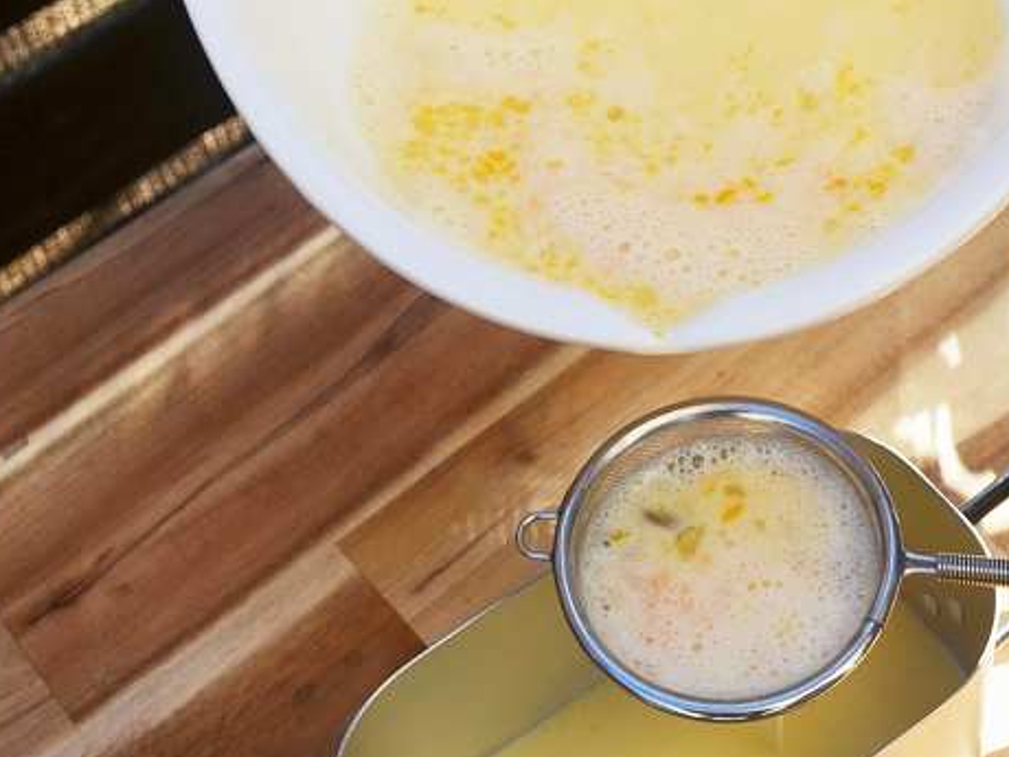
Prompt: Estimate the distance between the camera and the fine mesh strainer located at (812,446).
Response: approximately 61.6 centimetres

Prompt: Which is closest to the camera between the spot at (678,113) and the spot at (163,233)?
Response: the spot at (678,113)

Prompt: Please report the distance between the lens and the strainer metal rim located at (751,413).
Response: approximately 61.6 centimetres

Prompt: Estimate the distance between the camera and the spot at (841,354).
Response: approximately 67.7 centimetres

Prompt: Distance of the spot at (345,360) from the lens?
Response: approximately 67.4 centimetres

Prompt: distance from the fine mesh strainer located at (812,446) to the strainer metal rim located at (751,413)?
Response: approximately 1.6 centimetres

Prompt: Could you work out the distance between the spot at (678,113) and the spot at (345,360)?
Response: approximately 15.8 centimetres

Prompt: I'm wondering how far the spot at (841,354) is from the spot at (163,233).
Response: approximately 18.0 centimetres

